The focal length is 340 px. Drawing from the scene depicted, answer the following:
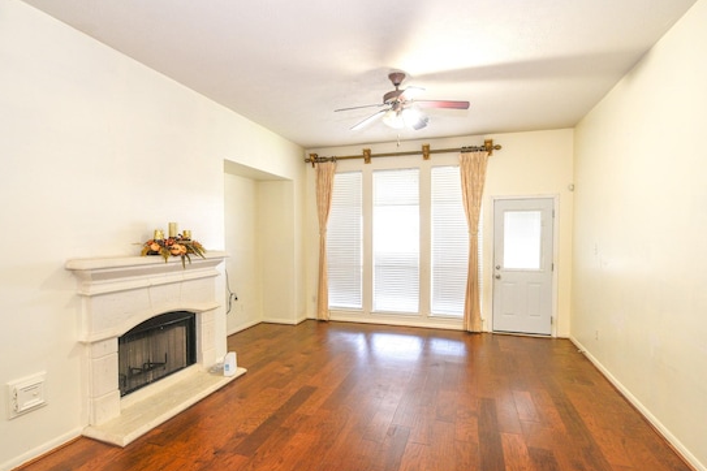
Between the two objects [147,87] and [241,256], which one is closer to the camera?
[147,87]

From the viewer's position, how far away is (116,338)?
261 centimetres

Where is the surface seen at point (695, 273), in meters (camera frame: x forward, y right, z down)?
(2.16, 2.15, 0.24)

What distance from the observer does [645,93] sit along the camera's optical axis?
9.40 feet

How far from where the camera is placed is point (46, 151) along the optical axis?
2.29 m

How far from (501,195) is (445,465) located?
12.7 ft

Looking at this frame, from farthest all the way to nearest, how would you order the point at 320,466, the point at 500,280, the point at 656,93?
the point at 500,280 → the point at 656,93 → the point at 320,466

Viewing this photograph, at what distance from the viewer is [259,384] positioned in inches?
131

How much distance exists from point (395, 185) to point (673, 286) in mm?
3697

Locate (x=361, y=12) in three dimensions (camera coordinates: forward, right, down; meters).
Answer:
(2.29, 0.05, -1.46)

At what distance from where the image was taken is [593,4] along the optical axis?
2220 millimetres

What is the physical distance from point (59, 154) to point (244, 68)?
1568 mm

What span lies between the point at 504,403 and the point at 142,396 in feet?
10.2

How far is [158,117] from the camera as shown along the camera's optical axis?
3125 mm

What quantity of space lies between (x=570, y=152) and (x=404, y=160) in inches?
91.2

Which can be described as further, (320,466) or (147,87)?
(147,87)

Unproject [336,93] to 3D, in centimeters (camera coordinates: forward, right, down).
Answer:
(359, -18, -147)

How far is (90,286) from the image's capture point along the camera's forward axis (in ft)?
7.95

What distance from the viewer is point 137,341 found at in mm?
2951

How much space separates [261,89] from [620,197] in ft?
12.0

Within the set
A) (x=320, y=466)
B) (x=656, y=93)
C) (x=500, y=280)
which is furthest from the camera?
(x=500, y=280)

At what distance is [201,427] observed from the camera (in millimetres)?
2568

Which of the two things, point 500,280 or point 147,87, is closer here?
point 147,87
